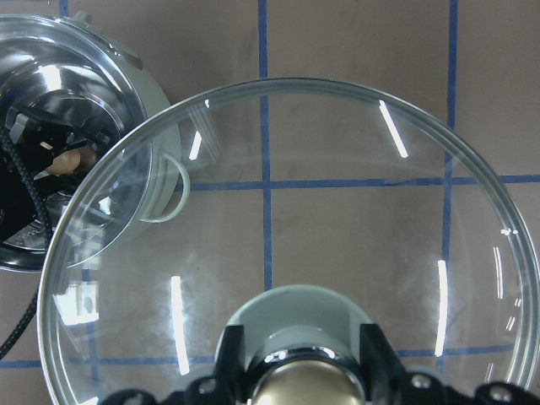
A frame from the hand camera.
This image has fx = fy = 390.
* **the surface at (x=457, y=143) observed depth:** 0.183 m
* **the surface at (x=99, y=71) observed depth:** 0.377 m
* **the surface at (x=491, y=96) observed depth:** 0.494 m
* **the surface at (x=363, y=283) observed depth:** 0.510 m
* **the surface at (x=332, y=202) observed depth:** 0.509 m
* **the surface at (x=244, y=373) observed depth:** 0.140 m
